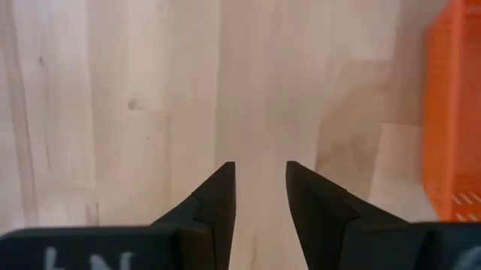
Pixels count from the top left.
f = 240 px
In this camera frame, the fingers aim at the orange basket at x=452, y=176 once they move down.
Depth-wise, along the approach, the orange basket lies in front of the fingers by 1.1 in.
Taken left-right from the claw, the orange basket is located 4.4 in right.
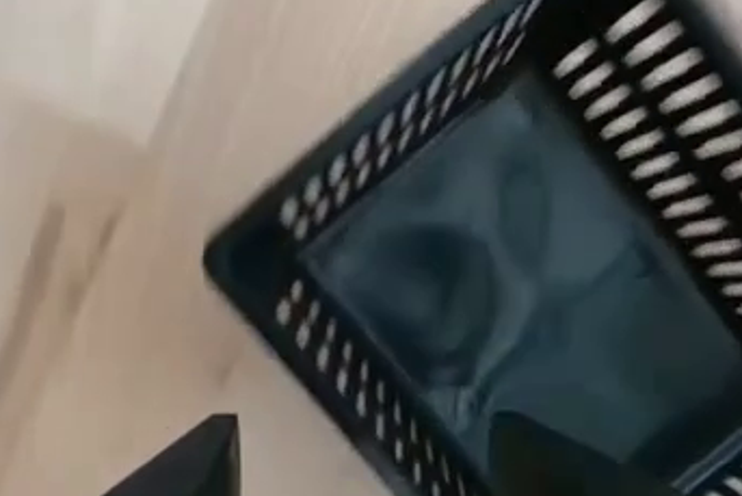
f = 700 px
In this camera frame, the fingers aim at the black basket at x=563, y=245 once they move up.
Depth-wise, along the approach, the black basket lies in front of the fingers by 3.7 in.
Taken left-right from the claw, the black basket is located 2.4 in right.
